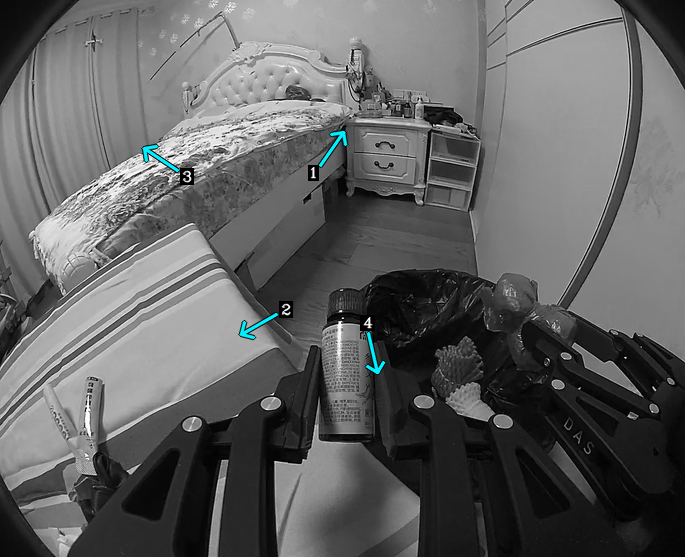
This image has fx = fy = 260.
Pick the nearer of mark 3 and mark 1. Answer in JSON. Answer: {"estimate": "mark 1"}
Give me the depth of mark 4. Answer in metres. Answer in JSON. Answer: {"estimate_m": 0.103}
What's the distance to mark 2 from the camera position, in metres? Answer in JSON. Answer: {"estimate_m": 0.179}
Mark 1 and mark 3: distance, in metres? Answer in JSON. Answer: {"estimate_m": 2.438}
